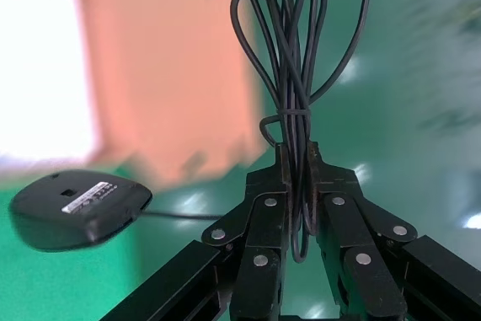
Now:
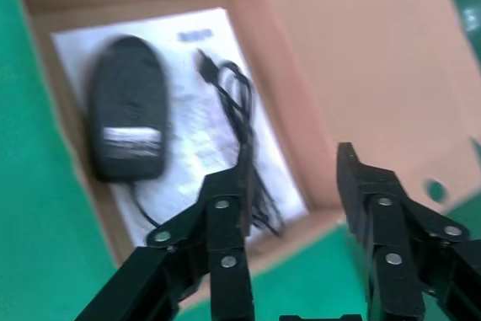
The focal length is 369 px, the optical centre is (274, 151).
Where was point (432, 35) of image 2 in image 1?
[228, 71]
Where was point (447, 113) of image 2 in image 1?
[223, 126]
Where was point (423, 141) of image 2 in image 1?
[197, 139]
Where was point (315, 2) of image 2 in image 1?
[141, 23]
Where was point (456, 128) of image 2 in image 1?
[226, 137]
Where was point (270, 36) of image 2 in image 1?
[100, 35]
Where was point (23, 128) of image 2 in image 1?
out of view
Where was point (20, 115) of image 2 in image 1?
out of view
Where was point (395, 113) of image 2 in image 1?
[181, 115]
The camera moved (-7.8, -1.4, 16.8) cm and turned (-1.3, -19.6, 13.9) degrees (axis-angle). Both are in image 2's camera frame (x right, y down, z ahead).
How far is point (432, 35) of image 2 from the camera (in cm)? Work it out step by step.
In image 1: (228, 71)
Lens distortion: small
Without the rotation = (228, 71) rotated by (1.3, 19.6, -13.9) degrees = (335, 60)
Disparity in x = 335 - 432 = -97 px
Pixels from centre = 335 - 274 = 61 px
Depth = (focal length * move right - pixels from centre * move ahead) / disparity = (369 * (-7.8) - 61 * 16.8) / (-97) = (-2878.2 - 1024.8) / (-97) = -3903 / (-97) = 40.2 cm
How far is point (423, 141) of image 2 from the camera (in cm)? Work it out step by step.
In image 1: (197, 139)
Lens distortion: small
Without the rotation = (197, 139) rotated by (1.3, 19.6, -13.9) degrees = (322, 134)
Disparity in x = 322 - 423 = -101 px
Pixels from centre = 322 - 274 = 48 px
Depth = (focal length * move right - pixels from centre * move ahead) / disparity = (369 * (-7.8) - 48 * 16.8) / (-101) = (-2878.2 - 806.4) / (-101) = -3684.6 / (-101) = 36.5 cm
